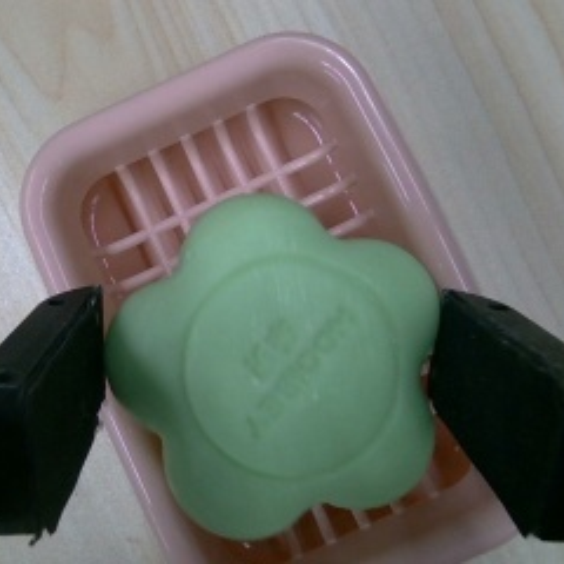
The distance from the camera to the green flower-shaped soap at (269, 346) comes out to 9.0 cm.
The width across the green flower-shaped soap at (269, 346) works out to 5.5 cm.
